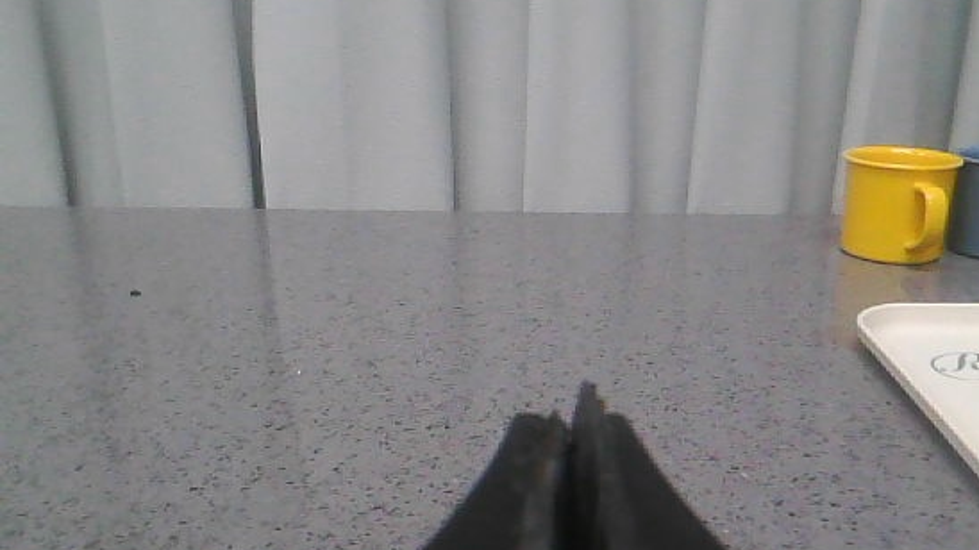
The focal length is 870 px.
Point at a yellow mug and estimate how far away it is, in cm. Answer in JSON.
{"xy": [899, 186], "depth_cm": 57.2}
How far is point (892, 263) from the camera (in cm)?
59.5
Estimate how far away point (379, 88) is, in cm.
68.8
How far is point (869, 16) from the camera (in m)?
0.673
